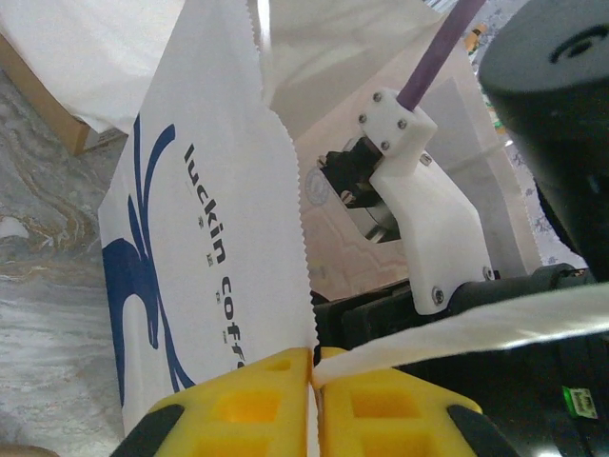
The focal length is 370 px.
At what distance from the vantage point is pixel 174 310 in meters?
0.186

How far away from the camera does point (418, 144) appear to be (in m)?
0.129

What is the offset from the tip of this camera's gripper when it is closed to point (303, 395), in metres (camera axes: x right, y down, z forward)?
(-0.002, -0.005, -0.026)

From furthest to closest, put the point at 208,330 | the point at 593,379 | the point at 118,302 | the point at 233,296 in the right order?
the point at 118,302 → the point at 208,330 → the point at 233,296 → the point at 593,379

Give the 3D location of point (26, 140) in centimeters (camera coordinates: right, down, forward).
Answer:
(-24.3, -7.6, 31.7)

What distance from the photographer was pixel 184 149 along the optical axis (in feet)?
0.500

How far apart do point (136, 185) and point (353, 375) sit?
0.188 metres

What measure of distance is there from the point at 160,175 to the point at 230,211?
0.074 m

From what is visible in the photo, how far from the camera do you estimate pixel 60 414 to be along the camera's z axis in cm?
27.9

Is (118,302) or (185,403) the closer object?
(185,403)

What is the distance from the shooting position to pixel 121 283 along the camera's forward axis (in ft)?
0.910

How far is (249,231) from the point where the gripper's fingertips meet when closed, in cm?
4.5

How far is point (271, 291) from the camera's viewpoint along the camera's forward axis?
0.349 ft

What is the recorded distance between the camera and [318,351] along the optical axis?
8.9 centimetres

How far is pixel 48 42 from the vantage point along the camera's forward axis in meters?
0.321

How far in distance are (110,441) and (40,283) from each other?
138mm

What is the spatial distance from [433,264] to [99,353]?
0.296 meters

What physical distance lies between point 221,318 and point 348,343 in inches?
1.97

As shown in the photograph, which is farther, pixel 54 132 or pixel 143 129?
pixel 54 132

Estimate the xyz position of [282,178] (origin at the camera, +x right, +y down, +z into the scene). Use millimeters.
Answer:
(-7, -13, 96)

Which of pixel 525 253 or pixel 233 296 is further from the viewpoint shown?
pixel 525 253

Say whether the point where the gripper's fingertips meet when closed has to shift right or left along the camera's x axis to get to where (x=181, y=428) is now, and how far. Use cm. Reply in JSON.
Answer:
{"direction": "left", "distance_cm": 2.1}

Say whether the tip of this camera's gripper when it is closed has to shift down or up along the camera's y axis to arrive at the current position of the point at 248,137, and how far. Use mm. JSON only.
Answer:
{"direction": "up", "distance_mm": 62}

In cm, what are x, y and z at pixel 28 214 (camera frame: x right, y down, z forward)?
(-23.1, -1.2, 30.3)

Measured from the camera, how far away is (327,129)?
237mm

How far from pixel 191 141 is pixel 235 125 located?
0.125ft

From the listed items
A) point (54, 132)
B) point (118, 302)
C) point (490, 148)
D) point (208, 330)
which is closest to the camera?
point (208, 330)
